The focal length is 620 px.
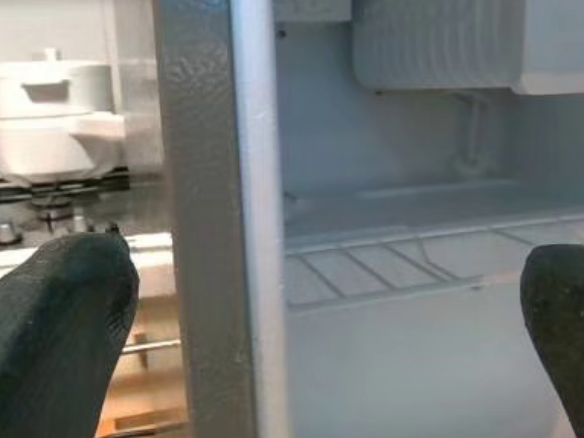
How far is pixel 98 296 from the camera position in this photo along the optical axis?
0.275ft

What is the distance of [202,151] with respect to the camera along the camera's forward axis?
187 mm

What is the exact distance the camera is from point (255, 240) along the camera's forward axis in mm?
202

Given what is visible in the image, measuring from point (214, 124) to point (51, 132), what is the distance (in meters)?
0.729

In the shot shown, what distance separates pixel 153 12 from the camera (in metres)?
0.175

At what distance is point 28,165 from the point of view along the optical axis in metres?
0.850

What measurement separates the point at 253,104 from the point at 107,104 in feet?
2.440

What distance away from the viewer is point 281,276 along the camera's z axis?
0.208 meters

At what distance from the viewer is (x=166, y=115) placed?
18.1 cm

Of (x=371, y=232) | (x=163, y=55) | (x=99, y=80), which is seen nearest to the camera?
(x=163, y=55)

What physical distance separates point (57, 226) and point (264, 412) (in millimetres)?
609

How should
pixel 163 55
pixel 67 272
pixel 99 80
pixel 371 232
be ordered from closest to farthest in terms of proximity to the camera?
pixel 67 272
pixel 163 55
pixel 371 232
pixel 99 80

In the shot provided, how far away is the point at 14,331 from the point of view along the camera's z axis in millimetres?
66

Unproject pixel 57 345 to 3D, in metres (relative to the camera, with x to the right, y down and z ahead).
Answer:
(-0.027, 0.014, 0.070)

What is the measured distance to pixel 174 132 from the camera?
0.183 metres

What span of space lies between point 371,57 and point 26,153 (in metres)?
0.550

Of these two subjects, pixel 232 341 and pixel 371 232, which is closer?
pixel 232 341

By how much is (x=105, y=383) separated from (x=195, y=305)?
0.108 m

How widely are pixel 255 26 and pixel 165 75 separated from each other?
3.2 cm

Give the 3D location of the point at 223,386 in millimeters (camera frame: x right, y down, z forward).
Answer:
(-23, 56, 206)

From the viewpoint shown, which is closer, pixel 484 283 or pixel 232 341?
pixel 232 341

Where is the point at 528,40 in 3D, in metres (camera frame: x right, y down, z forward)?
(0.125, -0.094, 0.325)
